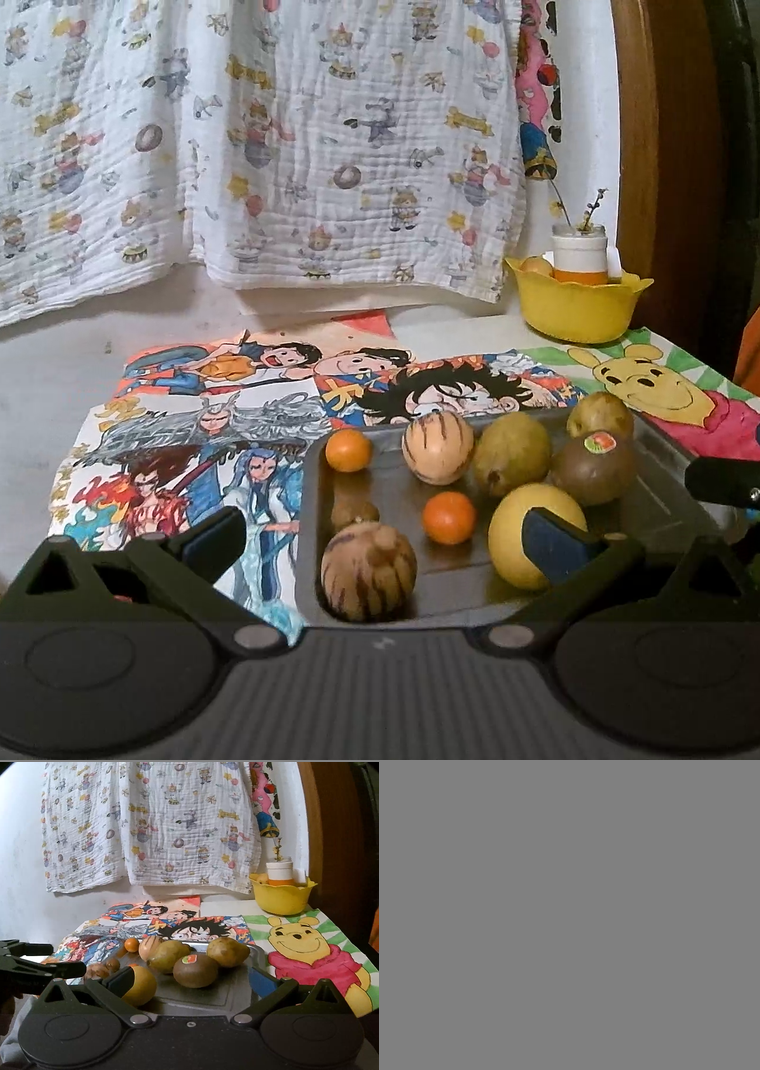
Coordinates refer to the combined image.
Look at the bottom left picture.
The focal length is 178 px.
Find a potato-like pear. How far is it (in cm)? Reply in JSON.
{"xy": [227, 951], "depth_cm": 26.9}
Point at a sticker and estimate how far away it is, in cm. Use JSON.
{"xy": [191, 958], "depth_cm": 24.7}
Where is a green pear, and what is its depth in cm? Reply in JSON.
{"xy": [169, 954], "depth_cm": 27.8}
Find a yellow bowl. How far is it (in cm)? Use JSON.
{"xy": [281, 895], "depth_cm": 42.0}
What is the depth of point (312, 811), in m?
0.375
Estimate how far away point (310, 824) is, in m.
0.412
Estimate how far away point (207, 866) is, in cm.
57.7
